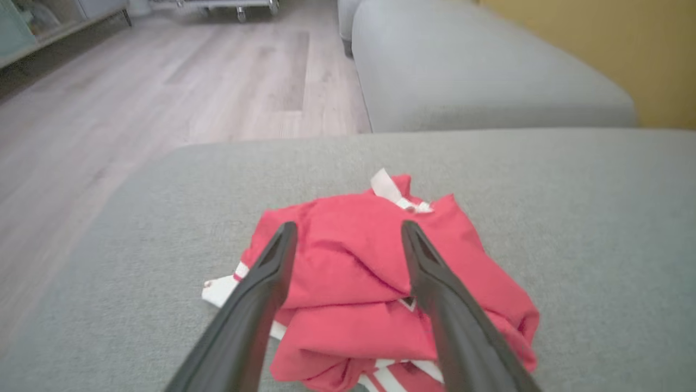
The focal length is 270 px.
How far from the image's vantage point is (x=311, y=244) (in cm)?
17.6

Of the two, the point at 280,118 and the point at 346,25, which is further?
the point at 346,25

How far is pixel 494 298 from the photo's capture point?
0.511 ft

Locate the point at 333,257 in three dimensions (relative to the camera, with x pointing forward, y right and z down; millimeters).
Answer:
(168, -9, 31)

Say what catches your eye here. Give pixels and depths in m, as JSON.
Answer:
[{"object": "garment", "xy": [353, 272], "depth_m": 0.163}]

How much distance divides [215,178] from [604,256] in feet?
1.331

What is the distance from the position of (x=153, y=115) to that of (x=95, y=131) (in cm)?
21.7

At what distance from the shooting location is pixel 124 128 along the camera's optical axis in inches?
40.43

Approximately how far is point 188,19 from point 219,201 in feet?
8.731

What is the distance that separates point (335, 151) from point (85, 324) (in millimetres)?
290

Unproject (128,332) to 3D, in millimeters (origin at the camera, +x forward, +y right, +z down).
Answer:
(192, -165, 93)

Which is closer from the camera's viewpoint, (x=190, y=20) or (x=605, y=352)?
(x=605, y=352)

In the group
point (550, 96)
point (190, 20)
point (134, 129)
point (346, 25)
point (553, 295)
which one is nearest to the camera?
point (553, 295)

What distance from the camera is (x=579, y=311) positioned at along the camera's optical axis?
20.3cm

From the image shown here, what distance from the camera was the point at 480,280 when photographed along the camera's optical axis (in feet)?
0.543

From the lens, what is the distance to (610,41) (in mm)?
665

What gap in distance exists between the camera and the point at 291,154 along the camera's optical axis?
341 mm

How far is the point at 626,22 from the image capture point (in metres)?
0.622
